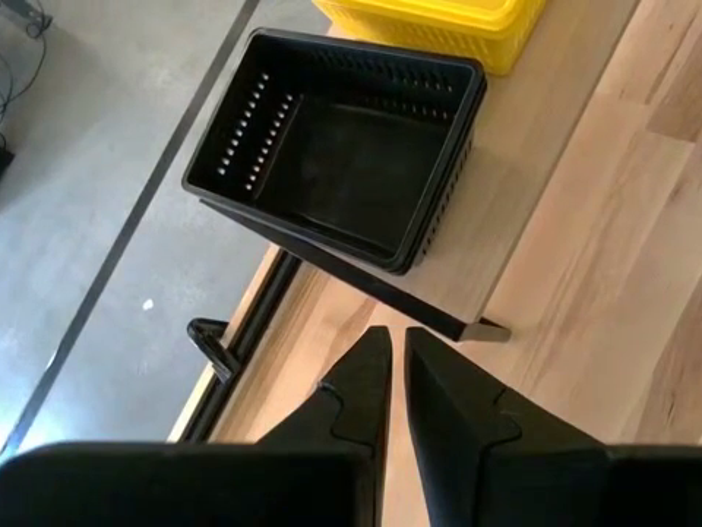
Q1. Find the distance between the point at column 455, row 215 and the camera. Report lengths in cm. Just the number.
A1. 28.7

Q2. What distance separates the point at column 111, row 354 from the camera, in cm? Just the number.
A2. 176.0

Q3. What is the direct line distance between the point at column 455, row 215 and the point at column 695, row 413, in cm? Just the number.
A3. 23.7

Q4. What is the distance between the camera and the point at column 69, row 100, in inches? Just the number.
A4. 88.3

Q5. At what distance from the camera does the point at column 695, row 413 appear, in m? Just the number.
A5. 0.334

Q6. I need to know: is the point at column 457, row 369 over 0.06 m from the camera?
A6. Yes

